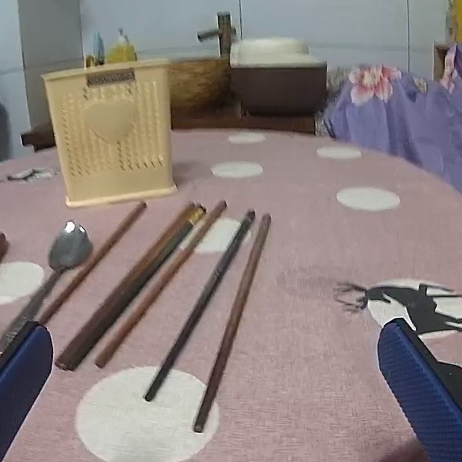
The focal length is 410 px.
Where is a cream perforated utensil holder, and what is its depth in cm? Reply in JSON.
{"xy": [112, 110], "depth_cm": 41.8}
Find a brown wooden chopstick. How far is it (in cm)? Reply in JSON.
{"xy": [266, 220], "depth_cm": 37.4}
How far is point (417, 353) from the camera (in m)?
0.088
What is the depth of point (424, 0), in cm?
113.9
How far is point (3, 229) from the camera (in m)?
0.399
